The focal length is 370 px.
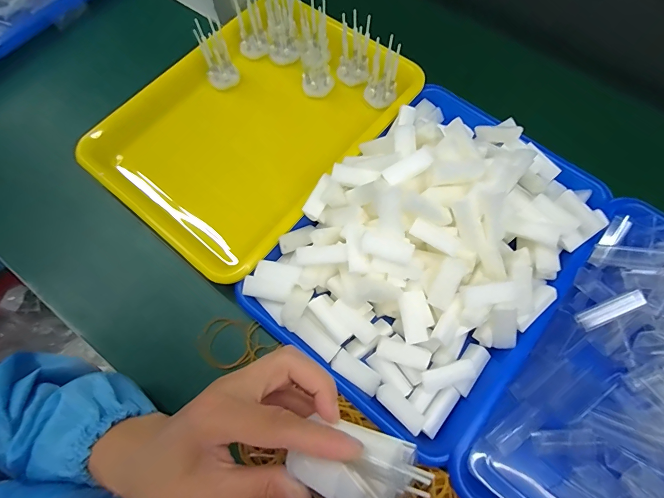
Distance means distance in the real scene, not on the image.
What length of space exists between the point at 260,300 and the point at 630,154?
1.83 m

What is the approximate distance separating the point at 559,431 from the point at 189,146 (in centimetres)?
50.9

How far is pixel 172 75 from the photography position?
44.4 cm

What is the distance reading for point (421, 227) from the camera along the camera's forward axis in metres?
0.33

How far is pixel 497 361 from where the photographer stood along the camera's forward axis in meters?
0.34

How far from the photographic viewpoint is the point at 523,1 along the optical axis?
4.215 feet

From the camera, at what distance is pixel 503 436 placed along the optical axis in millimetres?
322

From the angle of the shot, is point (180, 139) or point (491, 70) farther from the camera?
point (491, 70)

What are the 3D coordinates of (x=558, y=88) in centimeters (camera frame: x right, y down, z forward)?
(93.4, -66.0, 153.5)

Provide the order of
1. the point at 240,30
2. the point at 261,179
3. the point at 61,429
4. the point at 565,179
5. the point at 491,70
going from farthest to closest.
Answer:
the point at 491,70 > the point at 261,179 > the point at 240,30 > the point at 565,179 > the point at 61,429

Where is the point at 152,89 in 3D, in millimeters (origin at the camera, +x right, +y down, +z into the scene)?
(-210, -186, 436)

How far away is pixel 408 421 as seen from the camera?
31.5 centimetres

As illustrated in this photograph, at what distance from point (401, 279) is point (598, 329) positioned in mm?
181

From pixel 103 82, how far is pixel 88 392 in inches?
19.52

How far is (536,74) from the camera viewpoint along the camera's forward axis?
1.54m

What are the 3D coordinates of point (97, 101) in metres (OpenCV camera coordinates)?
(-0.360, -0.227, 0.573)

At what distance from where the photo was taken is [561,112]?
1.58 meters

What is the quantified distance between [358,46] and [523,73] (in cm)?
148.4

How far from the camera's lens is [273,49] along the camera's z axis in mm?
464

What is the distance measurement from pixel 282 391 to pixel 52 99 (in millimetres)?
569

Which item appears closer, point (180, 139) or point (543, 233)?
point (543, 233)

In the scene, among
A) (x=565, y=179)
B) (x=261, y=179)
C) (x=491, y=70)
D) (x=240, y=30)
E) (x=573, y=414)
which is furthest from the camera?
(x=491, y=70)
